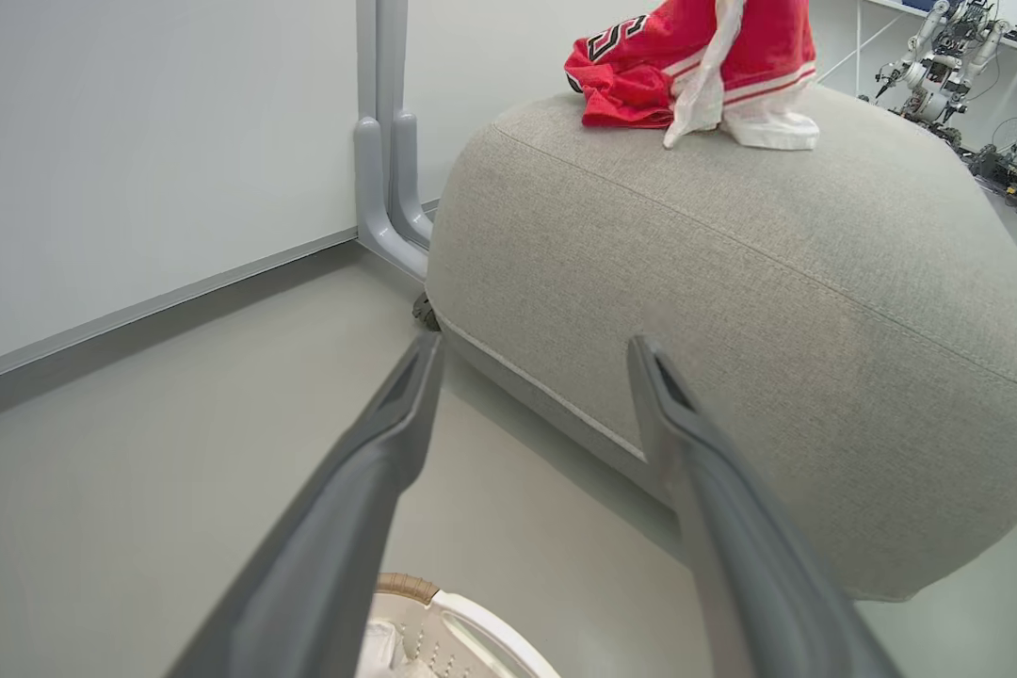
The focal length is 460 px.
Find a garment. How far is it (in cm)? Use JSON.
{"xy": [679, 72], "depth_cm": 39.6}
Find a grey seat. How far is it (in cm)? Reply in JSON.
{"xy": [817, 269], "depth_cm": 32.3}
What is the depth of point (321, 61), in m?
0.523
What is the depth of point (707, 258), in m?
0.343
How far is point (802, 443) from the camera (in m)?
0.337
